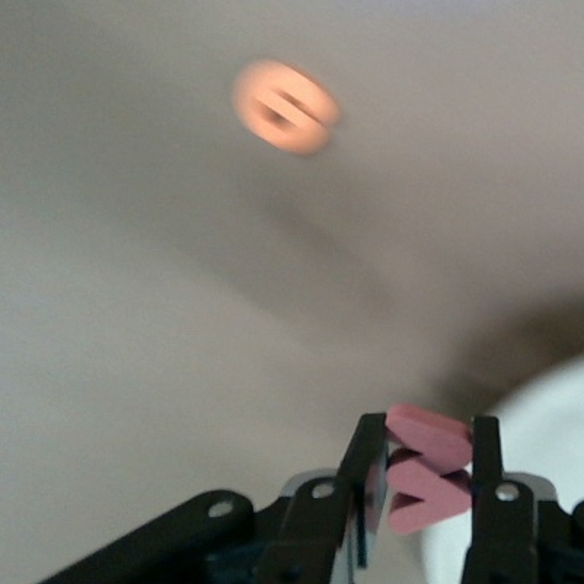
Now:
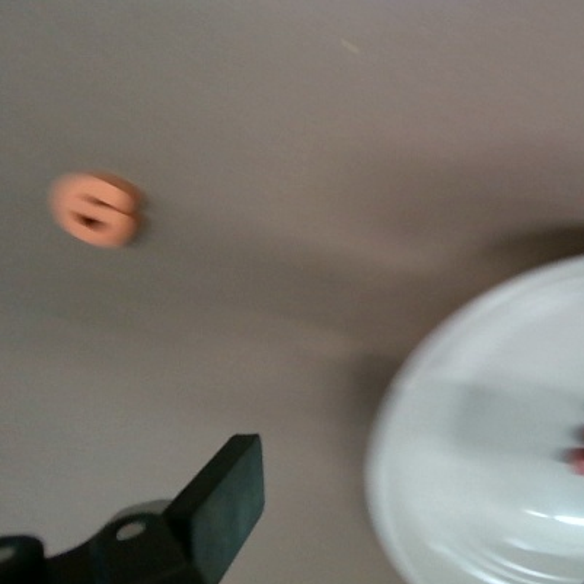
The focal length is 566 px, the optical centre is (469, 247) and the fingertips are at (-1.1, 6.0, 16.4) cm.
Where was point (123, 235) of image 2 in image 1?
[306, 144]
